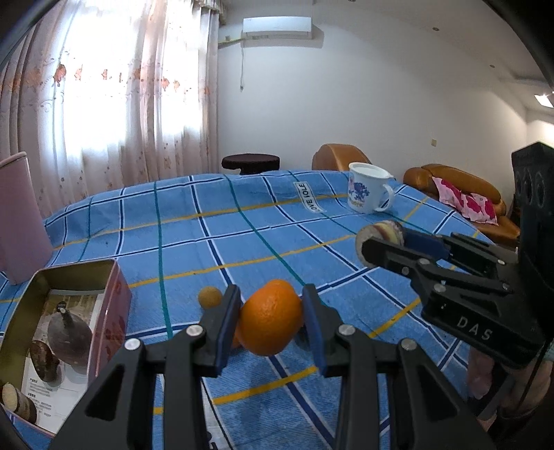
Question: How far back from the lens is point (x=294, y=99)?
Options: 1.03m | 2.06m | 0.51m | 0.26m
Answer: 2.06m

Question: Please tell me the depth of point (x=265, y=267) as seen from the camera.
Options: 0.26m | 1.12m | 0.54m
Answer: 0.26m

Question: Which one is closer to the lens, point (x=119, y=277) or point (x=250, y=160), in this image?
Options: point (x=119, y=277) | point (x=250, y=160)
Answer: point (x=119, y=277)

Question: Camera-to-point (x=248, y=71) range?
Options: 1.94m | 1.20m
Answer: 1.94m

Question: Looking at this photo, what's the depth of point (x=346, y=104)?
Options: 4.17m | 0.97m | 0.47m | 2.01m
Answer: 2.01m

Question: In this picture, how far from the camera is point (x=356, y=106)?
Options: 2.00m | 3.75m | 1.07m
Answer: 2.00m

